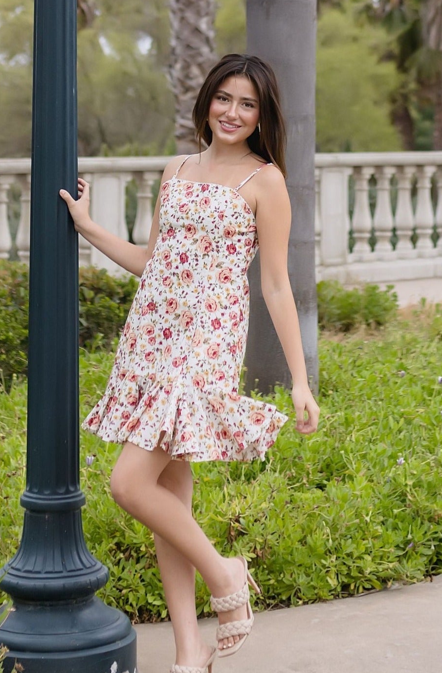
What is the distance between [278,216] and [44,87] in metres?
0.75

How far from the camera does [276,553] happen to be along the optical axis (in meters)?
3.93

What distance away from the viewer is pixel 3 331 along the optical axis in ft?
20.6

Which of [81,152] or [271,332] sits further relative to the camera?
[81,152]

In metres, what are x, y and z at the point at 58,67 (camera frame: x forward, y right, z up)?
(3.13, -0.46, 0.76)

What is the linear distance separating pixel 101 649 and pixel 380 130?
33.0 metres

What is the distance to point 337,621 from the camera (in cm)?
375

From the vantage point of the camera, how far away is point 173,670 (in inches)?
123

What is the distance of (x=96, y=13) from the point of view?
95.5ft

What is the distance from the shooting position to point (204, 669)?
3.15 meters

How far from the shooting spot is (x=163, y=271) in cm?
312

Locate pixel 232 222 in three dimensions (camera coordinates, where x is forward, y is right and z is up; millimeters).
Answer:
(3099, 32, 313)

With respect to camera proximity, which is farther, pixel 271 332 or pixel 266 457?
pixel 271 332

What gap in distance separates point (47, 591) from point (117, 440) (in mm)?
492

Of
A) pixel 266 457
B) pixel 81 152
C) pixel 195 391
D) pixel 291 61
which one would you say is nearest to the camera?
pixel 195 391

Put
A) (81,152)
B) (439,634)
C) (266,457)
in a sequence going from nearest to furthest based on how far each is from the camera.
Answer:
1. (439,634)
2. (266,457)
3. (81,152)

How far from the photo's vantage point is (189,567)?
10.7 ft

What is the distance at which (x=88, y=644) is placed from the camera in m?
3.15

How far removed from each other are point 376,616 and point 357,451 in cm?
105

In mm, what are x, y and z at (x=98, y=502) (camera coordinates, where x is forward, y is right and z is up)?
(4070, -440, -596)

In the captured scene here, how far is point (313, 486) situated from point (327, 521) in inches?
18.1

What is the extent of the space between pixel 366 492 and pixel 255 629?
0.77 metres

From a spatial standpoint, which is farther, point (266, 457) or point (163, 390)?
point (266, 457)
